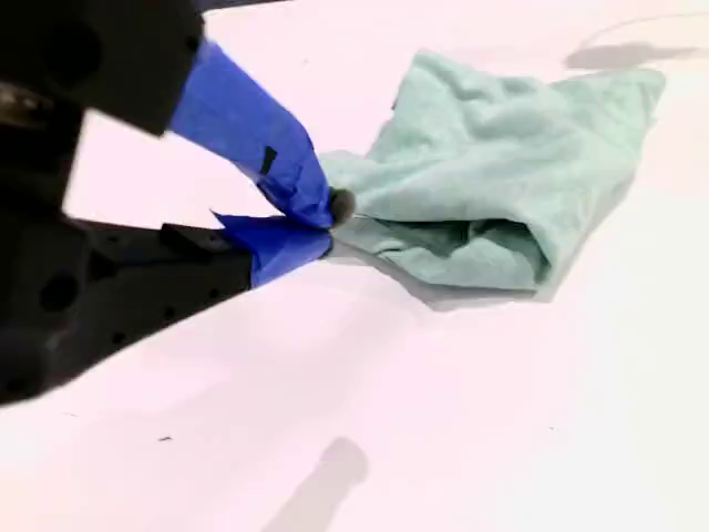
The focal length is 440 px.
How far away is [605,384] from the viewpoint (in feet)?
0.381

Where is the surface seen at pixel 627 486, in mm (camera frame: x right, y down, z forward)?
(62, 49, 99)

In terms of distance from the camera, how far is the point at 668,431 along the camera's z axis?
103 millimetres

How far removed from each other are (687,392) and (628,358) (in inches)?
0.59

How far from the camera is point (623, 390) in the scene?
0.113m

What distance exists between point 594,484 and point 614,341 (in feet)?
0.134

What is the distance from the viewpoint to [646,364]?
0.378 ft

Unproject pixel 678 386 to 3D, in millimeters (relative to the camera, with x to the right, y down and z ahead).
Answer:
(81, 29, 109)

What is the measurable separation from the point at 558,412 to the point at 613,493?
0.022m

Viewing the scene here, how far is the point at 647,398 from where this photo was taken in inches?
4.31

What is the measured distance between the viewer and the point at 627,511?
0.313 feet

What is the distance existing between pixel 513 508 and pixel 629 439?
0.033m

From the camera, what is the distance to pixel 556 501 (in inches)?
4.00

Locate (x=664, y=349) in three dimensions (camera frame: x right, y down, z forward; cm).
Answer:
(8.2, 2.1, 11.6)

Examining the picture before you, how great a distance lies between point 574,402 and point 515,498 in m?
0.030

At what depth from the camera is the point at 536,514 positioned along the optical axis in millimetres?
101

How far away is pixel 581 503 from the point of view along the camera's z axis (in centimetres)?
10.0
